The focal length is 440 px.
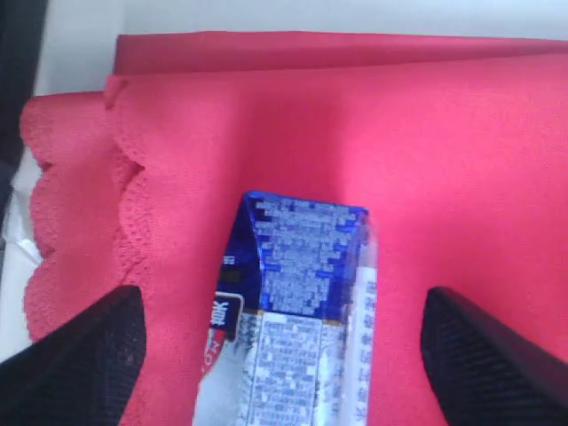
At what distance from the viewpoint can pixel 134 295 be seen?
0.110 meters

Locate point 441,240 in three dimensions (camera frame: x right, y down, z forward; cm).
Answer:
(6.6, 1.9, 18.3)

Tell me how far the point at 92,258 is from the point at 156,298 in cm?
3.1

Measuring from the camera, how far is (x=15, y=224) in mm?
189

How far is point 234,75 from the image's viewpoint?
7.29 inches

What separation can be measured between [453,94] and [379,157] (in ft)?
0.144

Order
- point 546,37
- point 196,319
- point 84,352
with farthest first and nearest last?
point 546,37 → point 196,319 → point 84,352

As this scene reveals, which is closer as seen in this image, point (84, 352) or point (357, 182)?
point (84, 352)

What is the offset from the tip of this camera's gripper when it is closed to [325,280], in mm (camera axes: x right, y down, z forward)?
(11, -9, 7)

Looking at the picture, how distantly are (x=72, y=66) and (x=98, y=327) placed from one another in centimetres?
15.7

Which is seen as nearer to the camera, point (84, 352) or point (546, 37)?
point (84, 352)

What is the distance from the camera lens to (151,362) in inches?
6.67

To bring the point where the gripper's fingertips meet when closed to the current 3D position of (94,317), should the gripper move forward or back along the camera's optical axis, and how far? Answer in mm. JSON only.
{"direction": "back", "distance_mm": 25}

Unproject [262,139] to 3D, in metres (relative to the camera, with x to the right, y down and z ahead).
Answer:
(-0.008, -0.024, 0.183)

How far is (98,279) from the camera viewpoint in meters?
0.178

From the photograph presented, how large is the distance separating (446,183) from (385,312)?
6.1 cm

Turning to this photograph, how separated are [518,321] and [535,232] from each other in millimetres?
38

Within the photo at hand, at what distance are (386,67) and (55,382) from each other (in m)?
0.165

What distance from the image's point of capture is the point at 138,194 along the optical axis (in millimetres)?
181

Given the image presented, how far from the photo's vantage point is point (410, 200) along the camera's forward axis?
187 mm

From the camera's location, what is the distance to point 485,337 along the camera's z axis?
89 millimetres

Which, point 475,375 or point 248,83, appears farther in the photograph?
point 248,83

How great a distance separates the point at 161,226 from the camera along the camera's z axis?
0.179 metres

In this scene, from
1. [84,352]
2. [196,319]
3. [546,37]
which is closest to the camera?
[84,352]

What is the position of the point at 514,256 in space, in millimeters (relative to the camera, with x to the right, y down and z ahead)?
(95, 25, 181)

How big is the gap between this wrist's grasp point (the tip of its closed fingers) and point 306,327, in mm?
8

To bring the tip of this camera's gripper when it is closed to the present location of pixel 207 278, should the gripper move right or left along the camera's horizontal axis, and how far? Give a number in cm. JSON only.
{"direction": "left", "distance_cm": 3.2}
